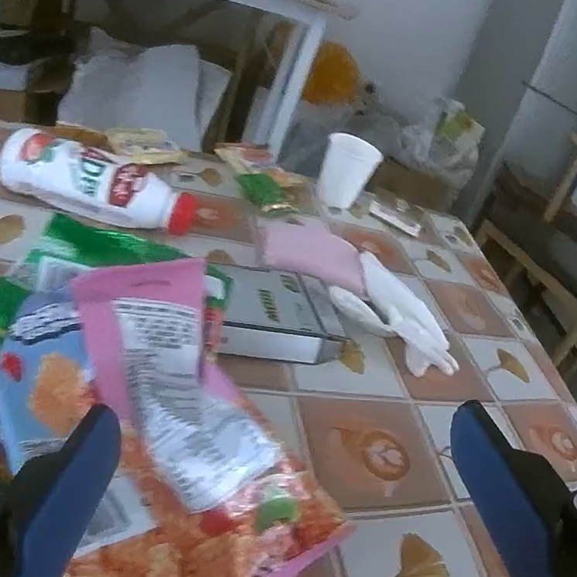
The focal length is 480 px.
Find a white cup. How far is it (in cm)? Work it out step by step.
Position in the image: (351, 161)
Opposite edges: (322, 165), (369, 179)
Size in pixels = sqrt((369 - 322)**2 + (179 - 165)**2) = 49 px
True size ~ 6.5 cm
Depth = focal length * true size / size in pixels = 480 * 6.5 / 49 = 63.7 cm
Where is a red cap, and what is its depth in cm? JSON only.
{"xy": [183, 209], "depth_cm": 42.3}
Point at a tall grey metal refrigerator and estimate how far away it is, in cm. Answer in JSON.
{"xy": [570, 35], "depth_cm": 148.9}
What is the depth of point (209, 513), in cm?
20.4
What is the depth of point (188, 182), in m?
0.559
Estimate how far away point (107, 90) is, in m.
1.318
